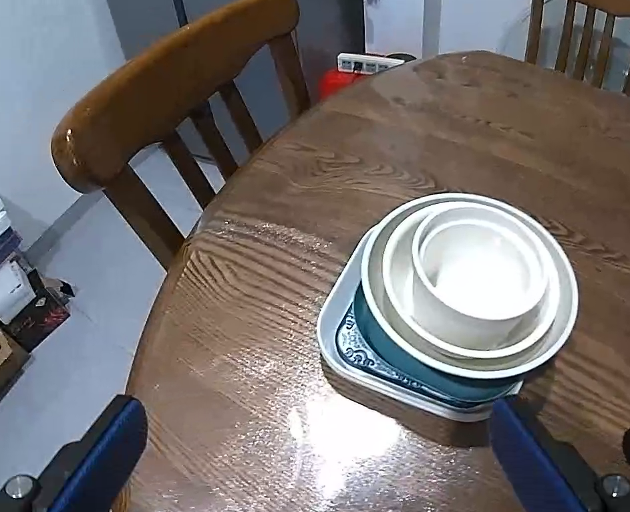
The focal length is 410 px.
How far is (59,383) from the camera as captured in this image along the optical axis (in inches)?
43.31

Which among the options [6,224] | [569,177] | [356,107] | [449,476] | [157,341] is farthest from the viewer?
[6,224]

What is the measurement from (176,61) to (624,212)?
1.720 feet

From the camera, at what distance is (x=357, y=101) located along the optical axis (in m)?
0.504

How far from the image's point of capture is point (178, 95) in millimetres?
431

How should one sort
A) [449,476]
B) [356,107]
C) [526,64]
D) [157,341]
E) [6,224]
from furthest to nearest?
[6,224] → [526,64] → [356,107] → [157,341] → [449,476]

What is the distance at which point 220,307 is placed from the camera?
318mm

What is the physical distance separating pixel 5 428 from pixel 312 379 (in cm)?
135.8

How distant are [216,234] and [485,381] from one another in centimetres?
26.5

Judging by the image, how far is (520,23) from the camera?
1.119m

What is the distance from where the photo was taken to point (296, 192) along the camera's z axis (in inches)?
15.61

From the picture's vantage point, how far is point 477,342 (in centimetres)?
20.5

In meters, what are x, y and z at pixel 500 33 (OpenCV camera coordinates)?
(0.649, -0.806, 1.196)

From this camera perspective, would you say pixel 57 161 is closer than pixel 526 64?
Yes

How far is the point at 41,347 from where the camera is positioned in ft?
3.905

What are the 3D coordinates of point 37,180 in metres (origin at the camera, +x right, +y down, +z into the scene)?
(-1.108, -0.321, 1.344)

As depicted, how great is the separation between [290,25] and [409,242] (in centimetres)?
45.7

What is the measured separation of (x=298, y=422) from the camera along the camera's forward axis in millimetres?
252

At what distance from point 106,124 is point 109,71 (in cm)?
142.9

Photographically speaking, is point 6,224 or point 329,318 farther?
point 6,224

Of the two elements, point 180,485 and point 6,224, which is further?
point 6,224

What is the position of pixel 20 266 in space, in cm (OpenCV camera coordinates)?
(-103.3, 1.8, 116.5)

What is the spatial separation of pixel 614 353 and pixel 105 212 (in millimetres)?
1796
